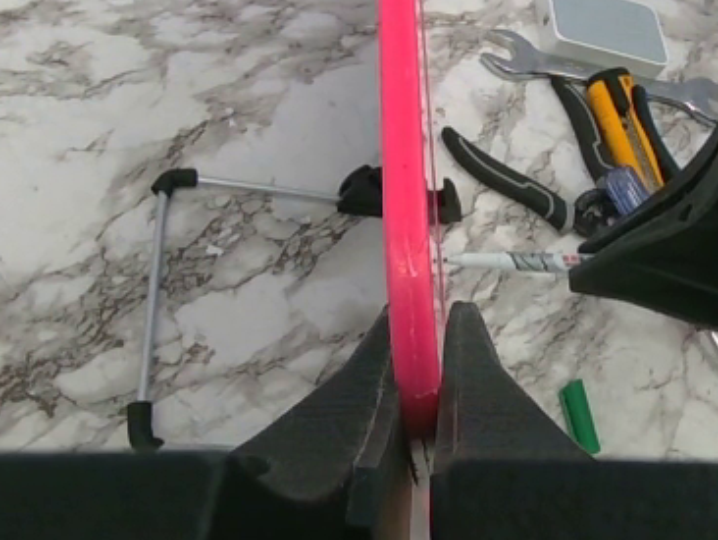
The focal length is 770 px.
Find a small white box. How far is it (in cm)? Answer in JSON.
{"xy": [589, 26], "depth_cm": 59.5}
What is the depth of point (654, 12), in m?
0.640
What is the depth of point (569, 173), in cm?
53.5
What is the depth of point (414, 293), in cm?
10.0
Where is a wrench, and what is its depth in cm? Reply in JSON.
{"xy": [693, 95], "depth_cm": 63.1}
